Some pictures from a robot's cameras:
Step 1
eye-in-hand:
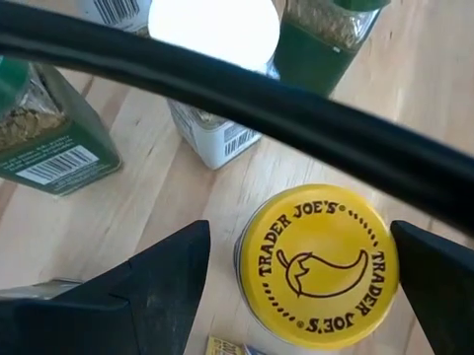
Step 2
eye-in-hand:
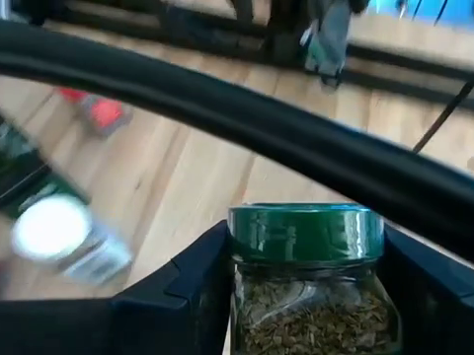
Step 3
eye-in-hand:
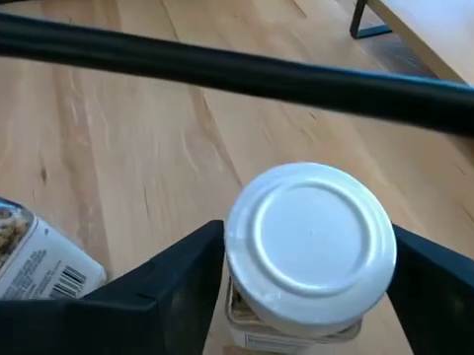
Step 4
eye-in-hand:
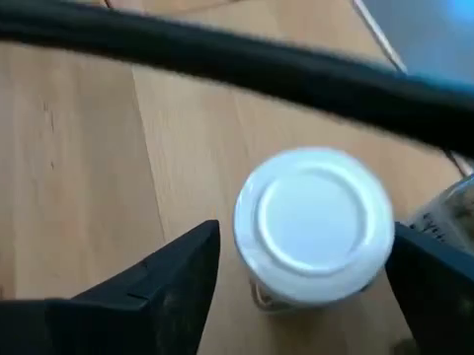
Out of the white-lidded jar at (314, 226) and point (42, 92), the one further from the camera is point (42, 92).
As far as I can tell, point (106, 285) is 66 millimeters from the camera.
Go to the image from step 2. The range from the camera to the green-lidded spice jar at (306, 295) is 67 millimeters.
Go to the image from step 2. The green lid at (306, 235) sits 70 millimeters from the camera.
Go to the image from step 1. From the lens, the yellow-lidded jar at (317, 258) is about 92 millimeters away.
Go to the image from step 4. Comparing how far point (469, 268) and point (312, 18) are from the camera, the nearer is point (469, 268).
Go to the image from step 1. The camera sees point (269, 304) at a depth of 90 millimeters.
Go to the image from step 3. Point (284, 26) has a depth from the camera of 312 millimeters.
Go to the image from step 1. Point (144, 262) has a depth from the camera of 75 millimeters.
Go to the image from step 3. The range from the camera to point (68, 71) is 278 millimeters.
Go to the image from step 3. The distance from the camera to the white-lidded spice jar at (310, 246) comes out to 79 millimeters.
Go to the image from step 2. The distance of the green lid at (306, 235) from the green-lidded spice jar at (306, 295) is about 13 millimeters.
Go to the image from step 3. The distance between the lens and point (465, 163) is 218 millimeters.
